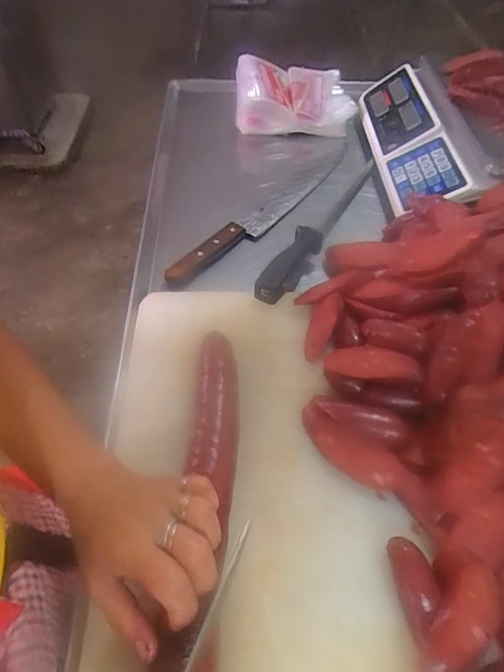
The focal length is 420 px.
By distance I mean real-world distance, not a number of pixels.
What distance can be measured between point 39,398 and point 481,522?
35.8cm

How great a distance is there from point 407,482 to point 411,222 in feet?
1.13

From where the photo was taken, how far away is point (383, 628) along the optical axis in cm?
30.3

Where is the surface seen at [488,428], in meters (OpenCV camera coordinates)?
(0.184, 0.072, 0.327)

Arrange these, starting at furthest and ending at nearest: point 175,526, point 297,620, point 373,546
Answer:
point 373,546 > point 297,620 > point 175,526

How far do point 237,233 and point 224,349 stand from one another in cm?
22.3

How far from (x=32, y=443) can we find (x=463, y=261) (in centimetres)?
42.7

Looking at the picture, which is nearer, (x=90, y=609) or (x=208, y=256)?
(x=90, y=609)

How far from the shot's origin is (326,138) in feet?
2.43

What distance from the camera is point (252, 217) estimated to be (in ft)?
1.94

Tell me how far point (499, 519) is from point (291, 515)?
0.16 meters

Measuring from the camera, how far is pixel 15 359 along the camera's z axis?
1.096 feet

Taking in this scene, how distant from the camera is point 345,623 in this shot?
0.30 metres

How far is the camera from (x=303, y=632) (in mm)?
300

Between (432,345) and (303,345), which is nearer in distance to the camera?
(432,345)

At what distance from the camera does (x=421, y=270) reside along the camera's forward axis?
456mm

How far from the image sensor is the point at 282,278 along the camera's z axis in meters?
0.47

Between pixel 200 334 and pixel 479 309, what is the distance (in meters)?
0.27

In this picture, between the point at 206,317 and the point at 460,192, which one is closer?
the point at 206,317

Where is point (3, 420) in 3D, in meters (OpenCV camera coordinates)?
(-0.193, 0.066, 0.325)

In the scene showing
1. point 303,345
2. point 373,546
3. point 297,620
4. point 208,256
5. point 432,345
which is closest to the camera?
point 297,620

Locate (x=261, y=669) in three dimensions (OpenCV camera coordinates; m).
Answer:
(0.006, 0.230, 0.286)

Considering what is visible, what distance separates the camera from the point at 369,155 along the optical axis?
70.7 cm
